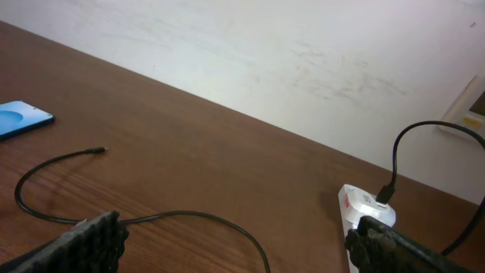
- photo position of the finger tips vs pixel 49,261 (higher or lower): higher
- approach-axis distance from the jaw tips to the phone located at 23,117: 26.2 cm
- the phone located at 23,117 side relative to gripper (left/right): left
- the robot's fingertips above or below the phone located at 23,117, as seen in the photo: below
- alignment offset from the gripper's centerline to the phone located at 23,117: left: 32.1 cm, down: 5.4 cm
